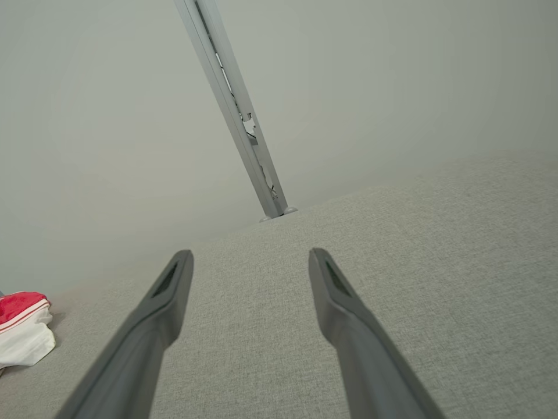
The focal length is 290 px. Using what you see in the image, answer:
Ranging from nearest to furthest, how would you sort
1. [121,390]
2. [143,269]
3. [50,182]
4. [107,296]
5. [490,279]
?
[121,390] < [490,279] < [107,296] < [143,269] < [50,182]

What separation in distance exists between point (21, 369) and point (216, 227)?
1.773 ft

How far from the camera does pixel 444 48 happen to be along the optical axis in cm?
65.3

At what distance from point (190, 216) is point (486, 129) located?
76.6 centimetres

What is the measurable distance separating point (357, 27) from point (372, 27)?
3.1 cm

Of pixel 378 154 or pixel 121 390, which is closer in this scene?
pixel 121 390

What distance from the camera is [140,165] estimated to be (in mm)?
728

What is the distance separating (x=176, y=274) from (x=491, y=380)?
0.209 meters

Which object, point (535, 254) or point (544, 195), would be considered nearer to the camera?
point (535, 254)

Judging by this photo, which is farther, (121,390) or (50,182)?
(50,182)

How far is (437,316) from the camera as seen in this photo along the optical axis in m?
0.230

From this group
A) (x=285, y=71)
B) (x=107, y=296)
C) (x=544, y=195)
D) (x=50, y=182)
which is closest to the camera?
(x=544, y=195)

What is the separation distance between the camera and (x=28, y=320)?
0.370m

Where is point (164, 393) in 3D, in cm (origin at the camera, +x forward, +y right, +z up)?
(23.0, -10.1, -16.3)

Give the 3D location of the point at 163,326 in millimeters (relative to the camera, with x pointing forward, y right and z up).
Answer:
(74, -32, -32)

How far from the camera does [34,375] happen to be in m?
0.308

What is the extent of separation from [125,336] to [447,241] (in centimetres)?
31.3

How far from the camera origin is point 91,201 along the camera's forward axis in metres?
0.763

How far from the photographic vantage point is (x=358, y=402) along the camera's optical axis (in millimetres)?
64

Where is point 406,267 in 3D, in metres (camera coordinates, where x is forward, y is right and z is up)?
(0.285, 0.121, -0.056)

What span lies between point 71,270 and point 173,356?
2.728ft

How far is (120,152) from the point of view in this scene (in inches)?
28.07

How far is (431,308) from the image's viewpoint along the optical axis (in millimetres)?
237
